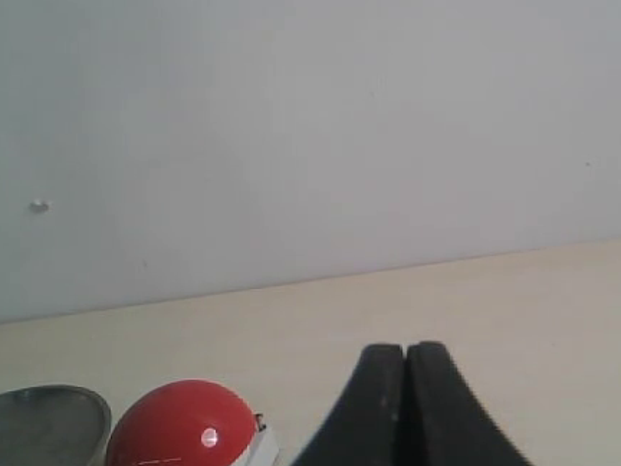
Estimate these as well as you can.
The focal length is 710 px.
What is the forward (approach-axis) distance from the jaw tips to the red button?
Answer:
24.0cm in the pointing direction.
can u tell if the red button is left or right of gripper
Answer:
The answer is left.
